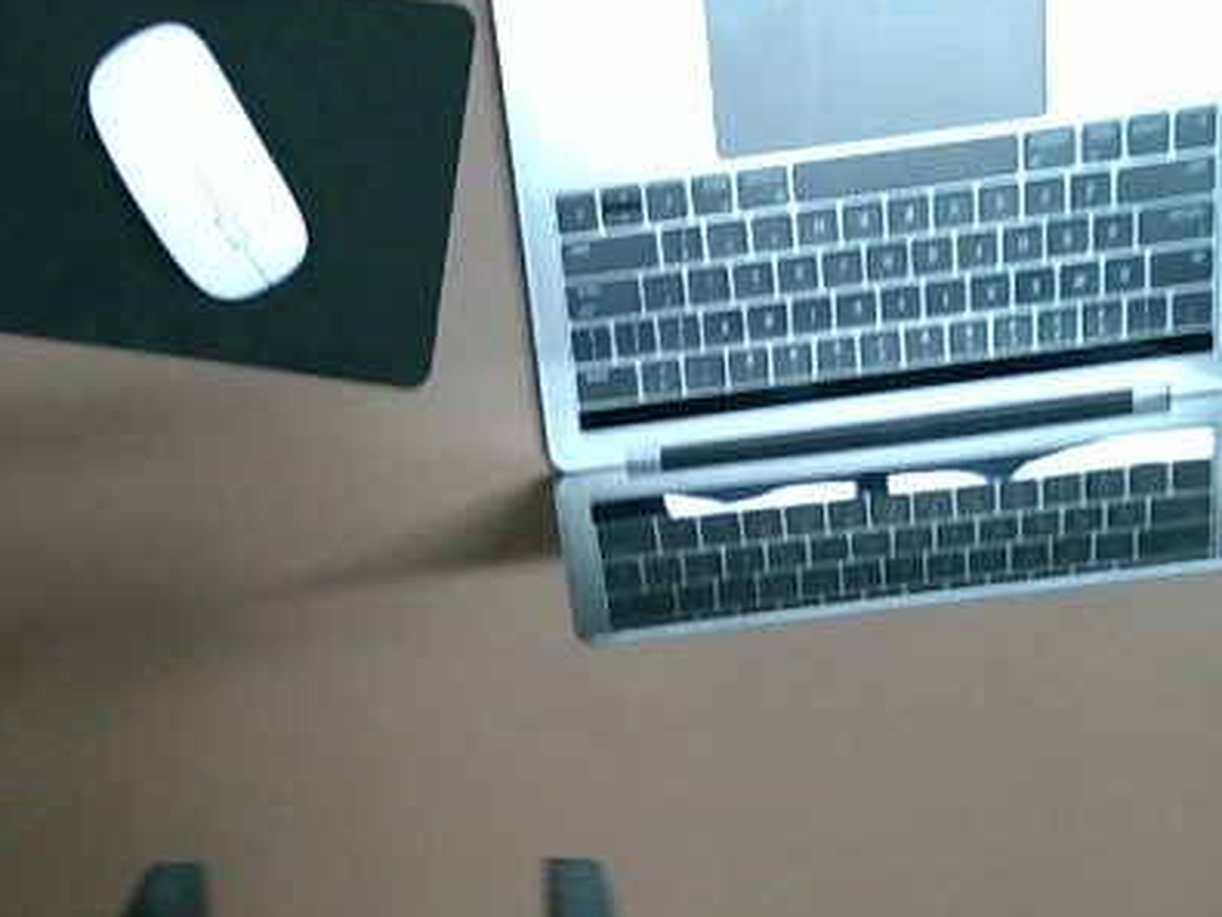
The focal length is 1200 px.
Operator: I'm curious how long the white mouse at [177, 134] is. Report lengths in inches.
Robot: 4.4 inches
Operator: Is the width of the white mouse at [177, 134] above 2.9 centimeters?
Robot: Yes
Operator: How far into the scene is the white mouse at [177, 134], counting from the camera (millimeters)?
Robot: 477 millimeters
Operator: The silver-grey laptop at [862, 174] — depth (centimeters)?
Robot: 49.0 centimeters
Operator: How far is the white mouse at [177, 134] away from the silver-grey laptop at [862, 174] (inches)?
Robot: 11.0 inches
